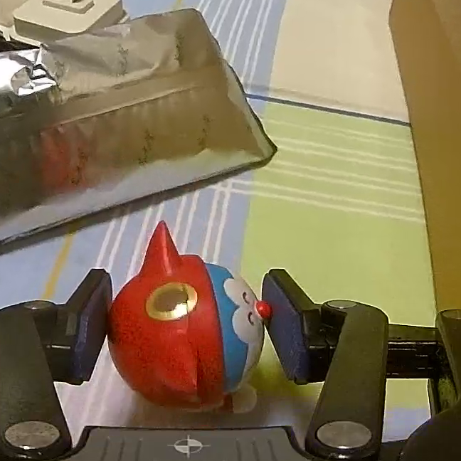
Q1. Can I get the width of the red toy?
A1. 3.6 centimeters

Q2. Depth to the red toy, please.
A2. 11.5 centimeters

